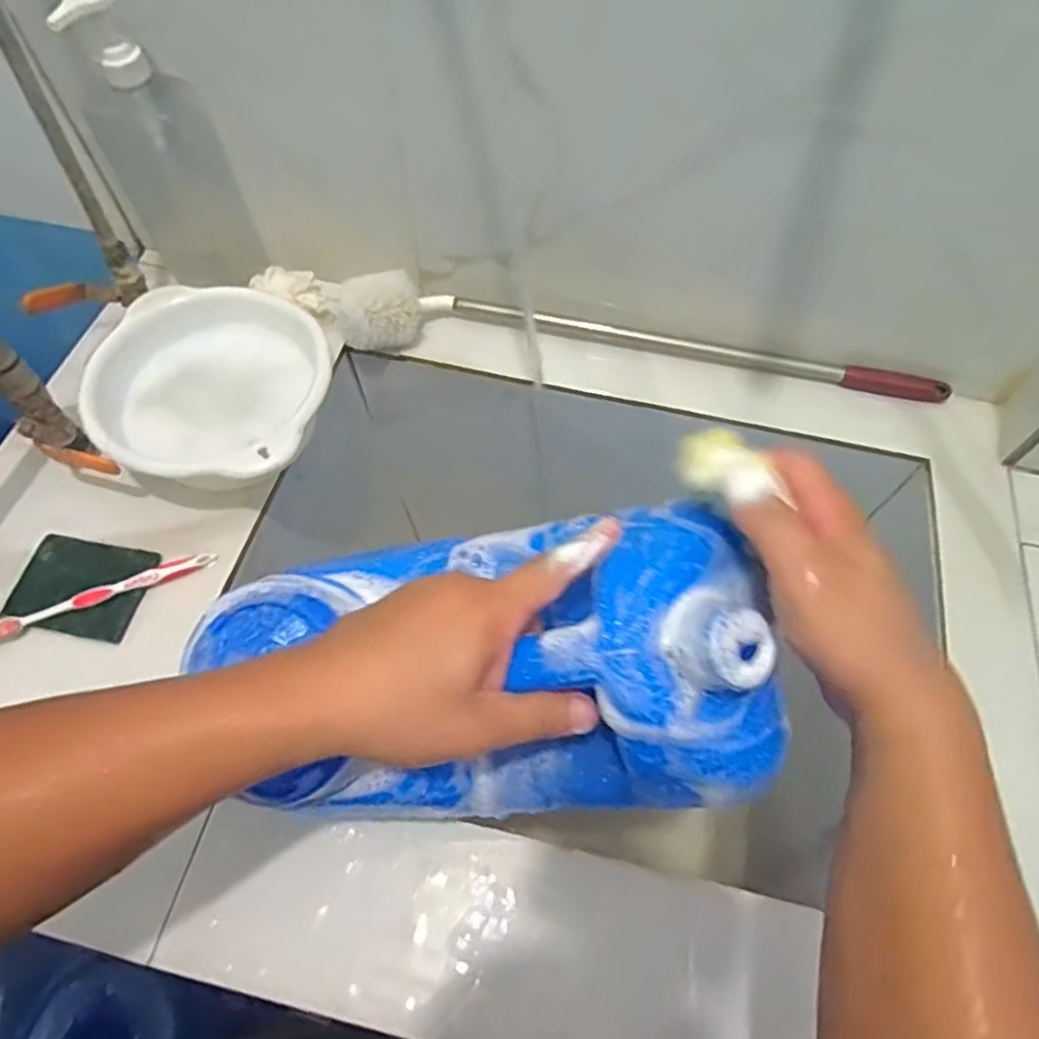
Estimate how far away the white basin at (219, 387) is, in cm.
60.5
